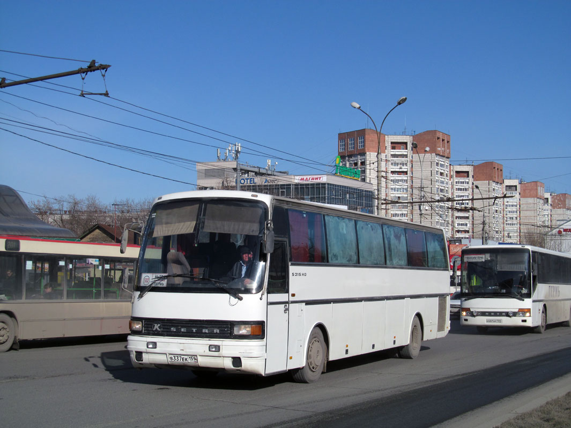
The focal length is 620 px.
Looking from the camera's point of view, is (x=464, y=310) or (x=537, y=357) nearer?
(x=537, y=357)

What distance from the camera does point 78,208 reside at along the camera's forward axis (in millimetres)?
71312

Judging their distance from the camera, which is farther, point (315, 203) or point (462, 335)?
point (462, 335)

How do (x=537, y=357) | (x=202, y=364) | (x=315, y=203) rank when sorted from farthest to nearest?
1. (x=537, y=357)
2. (x=315, y=203)
3. (x=202, y=364)

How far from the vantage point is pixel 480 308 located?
22.8 m

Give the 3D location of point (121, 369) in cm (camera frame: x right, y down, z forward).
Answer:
(-324, 307, 1225)

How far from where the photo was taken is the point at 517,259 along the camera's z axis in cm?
2278

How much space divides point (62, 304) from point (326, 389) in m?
9.24

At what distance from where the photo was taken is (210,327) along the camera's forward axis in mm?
9023

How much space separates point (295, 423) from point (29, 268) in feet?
35.7

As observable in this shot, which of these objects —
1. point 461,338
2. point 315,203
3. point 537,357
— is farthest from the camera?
point 461,338

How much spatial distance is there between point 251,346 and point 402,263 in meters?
6.68

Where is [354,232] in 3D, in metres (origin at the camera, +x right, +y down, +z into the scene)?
(1.40, 0.38, 12.57)

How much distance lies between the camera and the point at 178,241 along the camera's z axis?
957cm

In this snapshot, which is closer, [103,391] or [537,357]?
[103,391]

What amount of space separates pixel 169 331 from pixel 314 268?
9.34 ft

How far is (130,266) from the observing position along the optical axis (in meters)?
18.9

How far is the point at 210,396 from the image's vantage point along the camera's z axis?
30.5 ft

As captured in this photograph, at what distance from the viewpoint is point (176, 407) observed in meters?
8.29

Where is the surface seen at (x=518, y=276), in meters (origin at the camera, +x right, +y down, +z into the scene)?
(8.45, 2.26, 22.56)

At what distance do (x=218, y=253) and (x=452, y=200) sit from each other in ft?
61.9

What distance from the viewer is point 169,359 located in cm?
916

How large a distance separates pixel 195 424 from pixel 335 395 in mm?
2976
